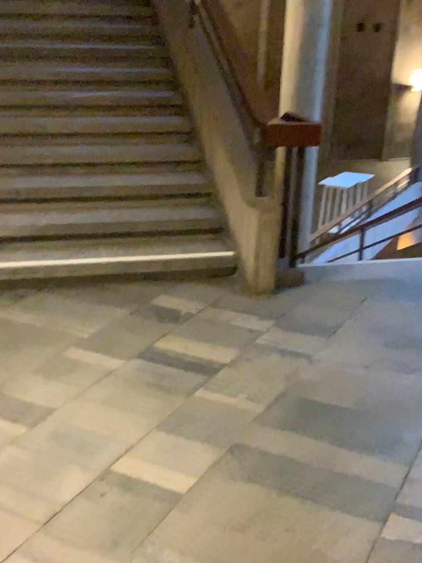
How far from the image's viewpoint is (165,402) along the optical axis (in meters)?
2.98

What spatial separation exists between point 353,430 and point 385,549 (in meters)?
0.69

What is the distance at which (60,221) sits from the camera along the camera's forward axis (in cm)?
444

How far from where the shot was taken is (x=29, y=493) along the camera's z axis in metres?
2.36

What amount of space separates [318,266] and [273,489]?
233cm

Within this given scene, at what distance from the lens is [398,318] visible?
3.87 metres

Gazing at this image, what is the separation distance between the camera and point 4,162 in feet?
15.6

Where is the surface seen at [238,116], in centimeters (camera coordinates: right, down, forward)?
(16, -95, 432)

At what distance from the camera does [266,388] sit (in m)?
3.12

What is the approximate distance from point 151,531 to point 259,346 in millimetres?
1445

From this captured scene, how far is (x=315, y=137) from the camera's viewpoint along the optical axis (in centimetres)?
405

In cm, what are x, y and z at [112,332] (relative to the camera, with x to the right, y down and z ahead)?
(-48, 25, 360)

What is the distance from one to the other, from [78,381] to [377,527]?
1.41 meters

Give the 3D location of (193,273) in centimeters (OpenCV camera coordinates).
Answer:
(-11, -5, 435)

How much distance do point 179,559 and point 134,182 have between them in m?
3.11

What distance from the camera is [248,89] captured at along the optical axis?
4367 millimetres

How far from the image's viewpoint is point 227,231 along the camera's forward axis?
4457mm
